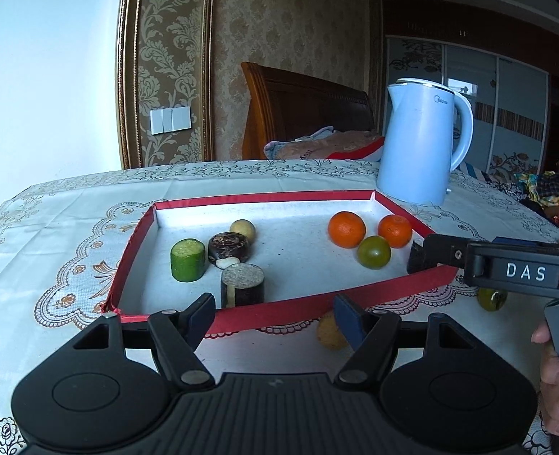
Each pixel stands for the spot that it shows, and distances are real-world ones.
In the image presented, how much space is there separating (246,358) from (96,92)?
89.8 centimetres

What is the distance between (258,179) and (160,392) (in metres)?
0.477

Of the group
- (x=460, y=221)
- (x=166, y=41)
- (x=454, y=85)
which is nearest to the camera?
(x=460, y=221)

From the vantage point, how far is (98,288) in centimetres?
21.3

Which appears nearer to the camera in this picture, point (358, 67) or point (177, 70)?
point (177, 70)

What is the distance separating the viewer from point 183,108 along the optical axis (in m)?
0.904

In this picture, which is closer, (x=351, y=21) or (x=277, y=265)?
(x=277, y=265)

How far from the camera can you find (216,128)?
113.1 cm

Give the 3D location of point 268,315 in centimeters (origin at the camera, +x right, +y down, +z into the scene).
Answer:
(-0.8, 6.1, 18.1)

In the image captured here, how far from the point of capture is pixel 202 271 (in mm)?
241

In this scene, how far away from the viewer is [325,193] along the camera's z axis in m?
0.368

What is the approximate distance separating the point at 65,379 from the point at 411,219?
13.81 inches

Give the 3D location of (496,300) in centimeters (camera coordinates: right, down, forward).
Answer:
(20.9, 6.8, 18.9)

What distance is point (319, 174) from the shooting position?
0.559 m

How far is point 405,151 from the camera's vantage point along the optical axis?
1.432ft

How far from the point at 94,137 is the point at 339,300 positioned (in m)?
0.908

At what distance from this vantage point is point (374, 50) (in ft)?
7.850
